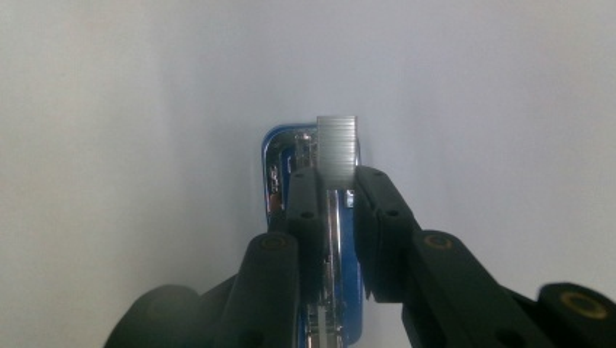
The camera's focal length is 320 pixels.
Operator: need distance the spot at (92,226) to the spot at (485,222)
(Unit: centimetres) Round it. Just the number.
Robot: 24
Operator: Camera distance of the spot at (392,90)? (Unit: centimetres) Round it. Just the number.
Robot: 19
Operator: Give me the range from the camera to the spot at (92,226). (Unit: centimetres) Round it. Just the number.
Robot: 19
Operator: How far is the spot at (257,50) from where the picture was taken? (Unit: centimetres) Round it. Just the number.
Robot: 19
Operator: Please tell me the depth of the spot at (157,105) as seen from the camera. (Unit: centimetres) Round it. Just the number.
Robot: 19
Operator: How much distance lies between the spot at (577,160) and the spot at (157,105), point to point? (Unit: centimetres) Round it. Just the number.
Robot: 26
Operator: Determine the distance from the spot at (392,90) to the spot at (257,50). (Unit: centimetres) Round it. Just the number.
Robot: 8
